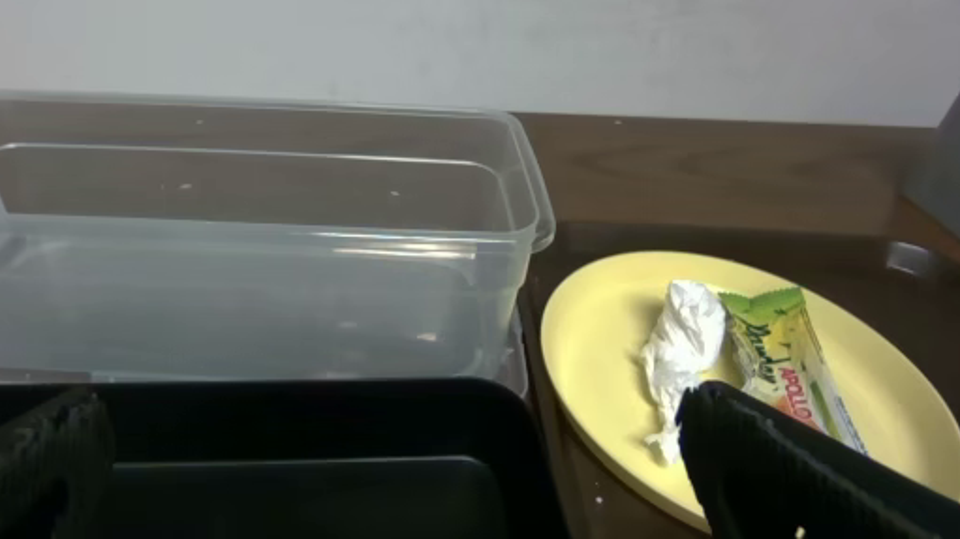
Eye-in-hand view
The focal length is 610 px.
- If the hand sits mid-frame, which side of it, right or left, has less room to spare because of the dark brown tray located at <919, 297>?
- right
- If one sentence says the dark brown tray located at <919, 297> is not left of centre and another says the dark brown tray located at <919, 297> is not right of centre, which sentence is wrong, the first or the second?
- the second
